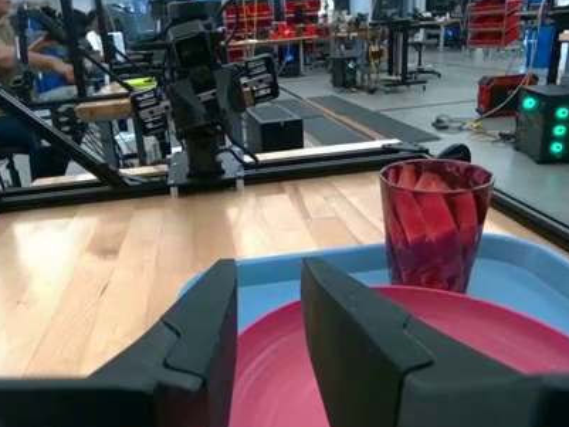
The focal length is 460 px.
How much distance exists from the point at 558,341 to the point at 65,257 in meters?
0.491

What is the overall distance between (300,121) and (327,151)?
5.445 ft

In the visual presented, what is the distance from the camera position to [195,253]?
53.0cm

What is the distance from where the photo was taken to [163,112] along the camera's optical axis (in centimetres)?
56.6

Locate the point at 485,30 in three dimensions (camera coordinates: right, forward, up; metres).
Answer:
(2.222, 5.331, 2.043)

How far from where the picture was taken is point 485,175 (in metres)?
0.385

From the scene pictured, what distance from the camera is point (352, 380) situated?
0.257 feet

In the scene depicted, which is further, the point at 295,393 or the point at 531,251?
the point at 531,251

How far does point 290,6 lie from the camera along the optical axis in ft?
17.014

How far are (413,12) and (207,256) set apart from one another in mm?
5664

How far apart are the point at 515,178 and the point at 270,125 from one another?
5.257 feet

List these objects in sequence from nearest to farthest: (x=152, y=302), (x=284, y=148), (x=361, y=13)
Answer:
(x=152, y=302)
(x=284, y=148)
(x=361, y=13)

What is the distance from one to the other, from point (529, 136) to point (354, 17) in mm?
2768

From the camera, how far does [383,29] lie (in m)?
5.386

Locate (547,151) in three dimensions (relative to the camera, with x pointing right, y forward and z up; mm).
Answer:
(1713, 3219, 414)

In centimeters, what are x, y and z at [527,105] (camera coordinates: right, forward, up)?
(165.8, 334.7, 74.7)

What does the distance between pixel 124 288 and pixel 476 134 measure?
3923 mm

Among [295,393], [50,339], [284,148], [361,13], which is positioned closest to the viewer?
[295,393]

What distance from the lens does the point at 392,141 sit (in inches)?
33.76

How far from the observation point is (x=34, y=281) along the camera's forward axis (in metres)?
0.481

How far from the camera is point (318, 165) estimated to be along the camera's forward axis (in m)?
0.775

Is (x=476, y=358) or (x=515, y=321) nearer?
(x=476, y=358)

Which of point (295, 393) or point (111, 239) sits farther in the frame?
point (111, 239)
